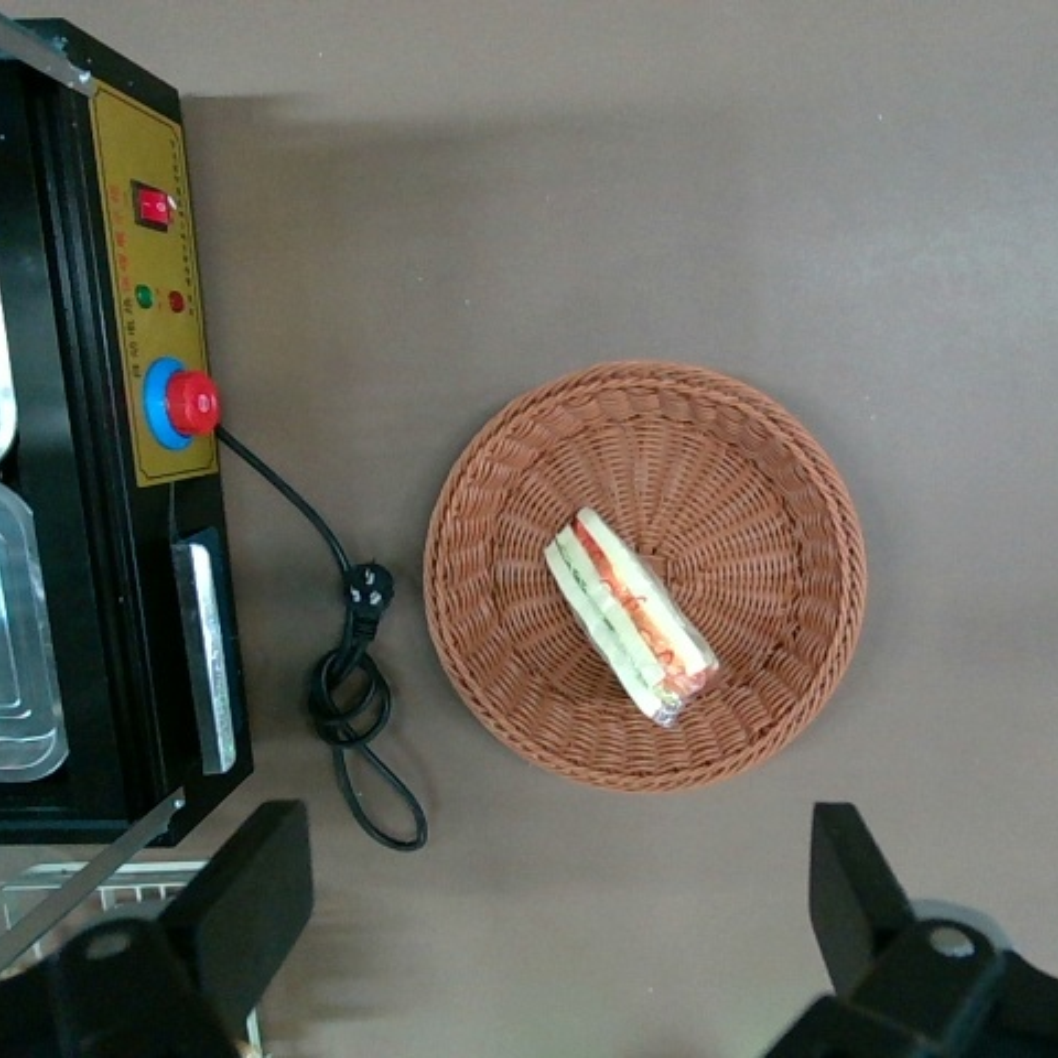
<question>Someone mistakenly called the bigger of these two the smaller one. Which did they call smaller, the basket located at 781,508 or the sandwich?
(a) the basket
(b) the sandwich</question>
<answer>(a) the basket</answer>
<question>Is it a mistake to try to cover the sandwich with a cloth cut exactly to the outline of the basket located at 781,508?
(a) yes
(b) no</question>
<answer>(b) no</answer>
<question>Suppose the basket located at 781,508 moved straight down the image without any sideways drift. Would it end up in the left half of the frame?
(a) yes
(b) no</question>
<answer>(b) no</answer>
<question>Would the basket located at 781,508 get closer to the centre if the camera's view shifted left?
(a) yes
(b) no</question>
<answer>(b) no</answer>
